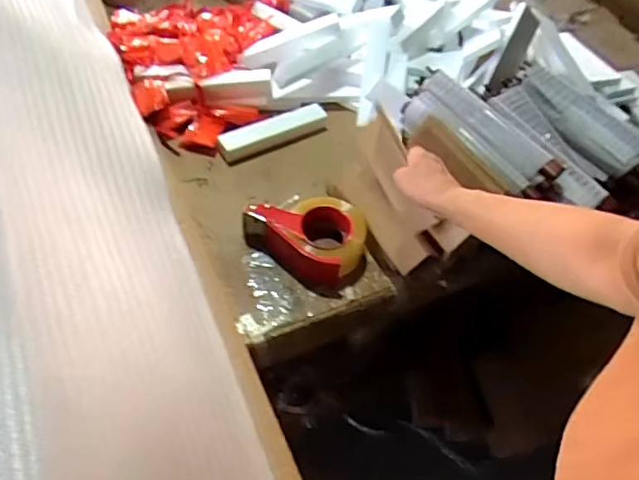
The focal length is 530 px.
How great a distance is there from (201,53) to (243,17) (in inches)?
5.78

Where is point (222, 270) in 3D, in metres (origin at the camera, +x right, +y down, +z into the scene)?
(-0.142, 0.045, 0.772)

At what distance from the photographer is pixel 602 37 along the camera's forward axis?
124.2 centimetres

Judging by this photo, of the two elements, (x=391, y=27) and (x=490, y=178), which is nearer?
(x=490, y=178)

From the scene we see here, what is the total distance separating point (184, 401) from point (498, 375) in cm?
86.7

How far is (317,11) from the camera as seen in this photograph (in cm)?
102.3

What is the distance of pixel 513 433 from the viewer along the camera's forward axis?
1.233m

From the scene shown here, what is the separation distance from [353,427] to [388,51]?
33.71 inches

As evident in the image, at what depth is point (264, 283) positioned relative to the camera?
767 mm

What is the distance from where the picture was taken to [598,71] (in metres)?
1.128

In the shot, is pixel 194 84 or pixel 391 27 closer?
pixel 194 84

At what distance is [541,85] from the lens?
36.75 inches

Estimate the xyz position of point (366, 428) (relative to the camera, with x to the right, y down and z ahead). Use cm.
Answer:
(11.2, 45.4, 128.8)

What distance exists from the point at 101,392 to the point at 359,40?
2.600 ft

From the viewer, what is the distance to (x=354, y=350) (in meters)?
1.155

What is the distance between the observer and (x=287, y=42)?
967mm

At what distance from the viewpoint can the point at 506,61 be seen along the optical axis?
3.287ft

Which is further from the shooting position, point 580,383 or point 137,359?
point 580,383

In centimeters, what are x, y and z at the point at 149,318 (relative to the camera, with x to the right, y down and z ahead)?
(-19.3, 8.9, 60.0)

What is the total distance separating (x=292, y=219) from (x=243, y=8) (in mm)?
512

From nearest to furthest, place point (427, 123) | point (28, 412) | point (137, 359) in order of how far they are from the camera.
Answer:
1. point (28, 412)
2. point (137, 359)
3. point (427, 123)

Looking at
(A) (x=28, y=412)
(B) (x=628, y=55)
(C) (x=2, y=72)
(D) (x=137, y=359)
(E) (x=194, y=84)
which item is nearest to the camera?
(A) (x=28, y=412)

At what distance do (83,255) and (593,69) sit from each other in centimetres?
106.2
